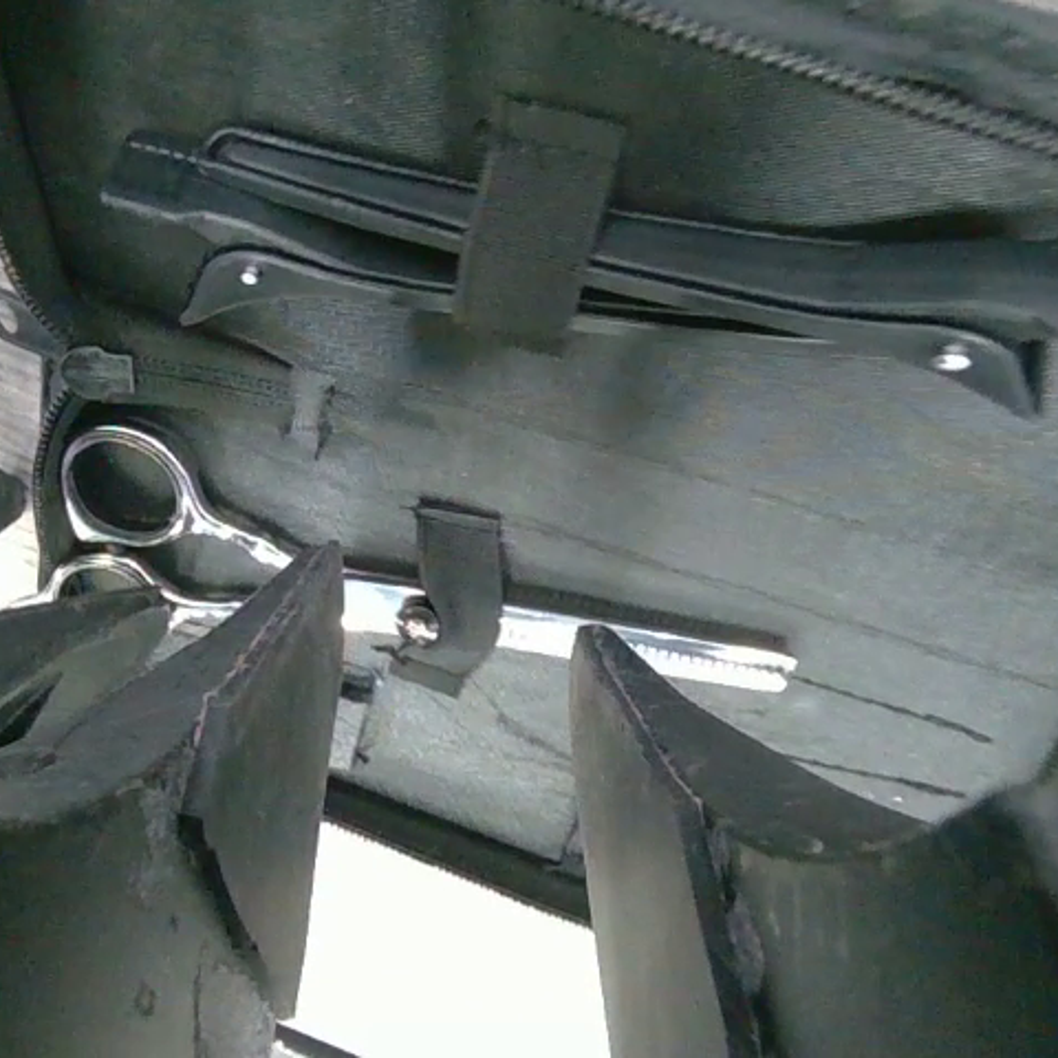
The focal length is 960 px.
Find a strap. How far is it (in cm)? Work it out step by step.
Position in the image: (547, 177)
Edge pixels: (507, 337), (564, 110)
Span in pixels = √((564 − 507)² + (337 − 110)²) = 234 px
True span ≈ 3.3 cm
Distance = focal length × true span / span in pixels = 960 × 3.3 / 234 = 13.5 cm
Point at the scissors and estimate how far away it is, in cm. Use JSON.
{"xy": [386, 605], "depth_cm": 18.8}
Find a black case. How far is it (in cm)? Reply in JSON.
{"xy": [1001, 567], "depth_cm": 16.7}
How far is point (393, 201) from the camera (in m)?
0.142
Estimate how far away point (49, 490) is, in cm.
18.3
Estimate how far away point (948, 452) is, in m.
0.156
